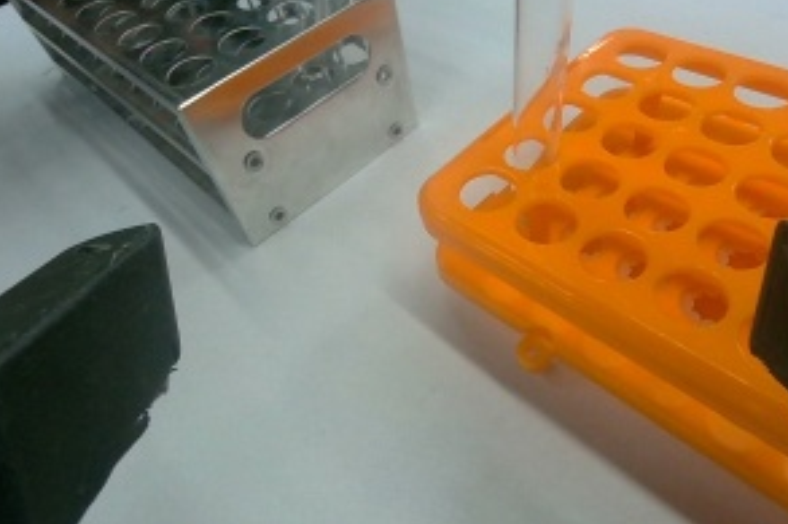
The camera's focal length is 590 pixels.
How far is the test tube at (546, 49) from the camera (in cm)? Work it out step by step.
Real size ≈ 1.4 cm
Edge pixels: (513, 48), (567, 50)
Size in pixels = √((567 - 513)² + (50 - 48)²) = 54 px
Depth = focal length · real size / size in pixels = 590 · 1.4 / 54 = 15.3 cm
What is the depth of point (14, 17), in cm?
45.8
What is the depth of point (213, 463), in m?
0.190
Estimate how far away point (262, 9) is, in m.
0.236
